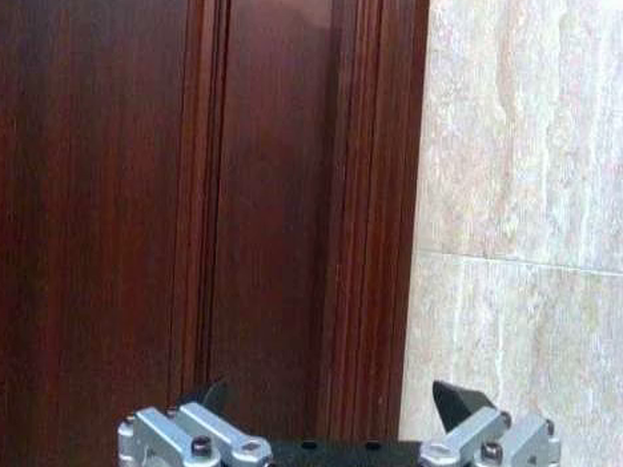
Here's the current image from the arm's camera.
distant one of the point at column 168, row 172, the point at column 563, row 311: The point at column 168, row 172.
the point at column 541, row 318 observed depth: 0.424m.
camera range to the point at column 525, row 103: 0.418m.
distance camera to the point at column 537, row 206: 0.421m.
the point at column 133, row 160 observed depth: 0.488m.
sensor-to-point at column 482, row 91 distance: 0.414m.
